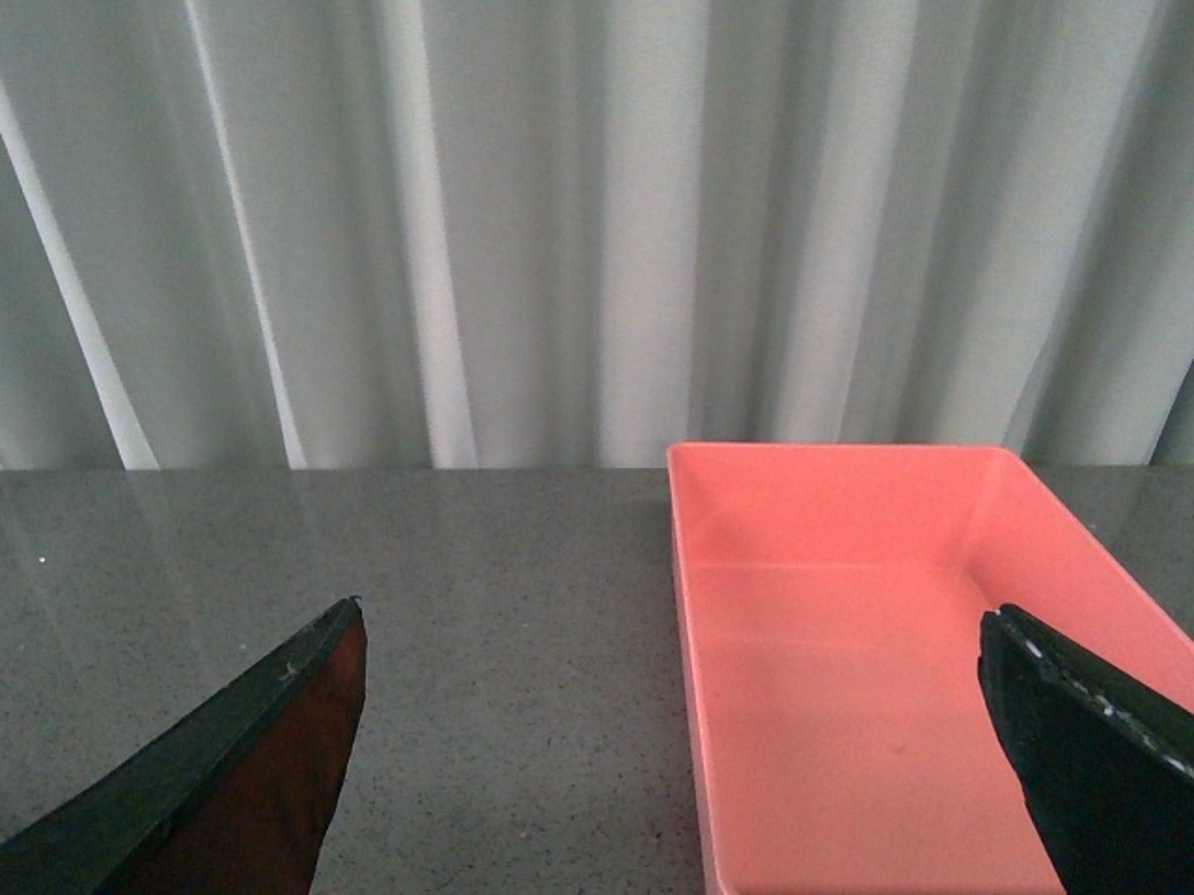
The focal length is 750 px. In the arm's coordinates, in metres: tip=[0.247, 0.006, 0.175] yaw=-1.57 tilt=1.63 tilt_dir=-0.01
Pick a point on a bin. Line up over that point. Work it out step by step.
Bin: at (859, 653)
Spot straight below the gripper: below the picture
Offset right in the picture ≈ 0.161 m
Offset up in the picture ≈ 0.305 m
Picture right, in the arm's axes = (cos(yaw), sin(yaw)) = (cos(-1.57), sin(-1.57)) = (0.001, -1.000)
Picture up, in the arm's axes = (-sin(yaw), cos(yaw)) = (1.000, 0.001)
Move = offset right * picture right + offset up * picture up = 0.161 * (0.001, -1.000) + 0.305 * (1.000, 0.001) = (0.305, -0.161) m
Target = tip + move = (0.247, 0.006) + (0.305, -0.161) = (0.552, -0.155) m
Distance to move = sqrt(0.305^2 + (-0.161)^2) = 0.345 m
Lined up already (within 0.02 m)? 0.345 >= 0.02, so no
